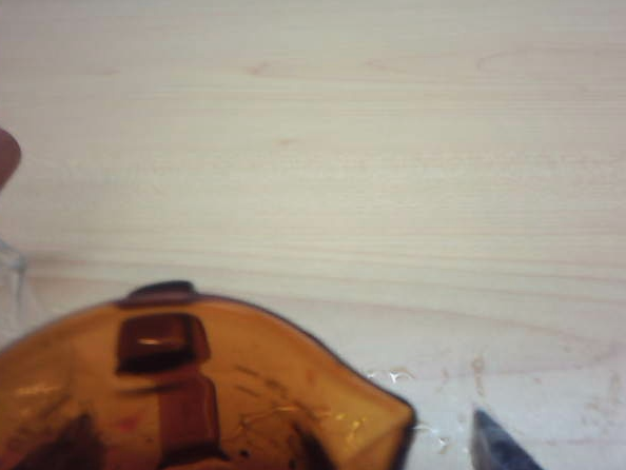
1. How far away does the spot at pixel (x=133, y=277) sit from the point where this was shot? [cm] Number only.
16.7
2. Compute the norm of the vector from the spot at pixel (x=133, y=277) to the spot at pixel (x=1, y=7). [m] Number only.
0.386
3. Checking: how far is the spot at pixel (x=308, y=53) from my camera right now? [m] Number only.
0.293
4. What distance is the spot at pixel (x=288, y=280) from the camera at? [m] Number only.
0.159
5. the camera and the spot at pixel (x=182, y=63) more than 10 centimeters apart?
yes
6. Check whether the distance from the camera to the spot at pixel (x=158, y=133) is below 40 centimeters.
yes
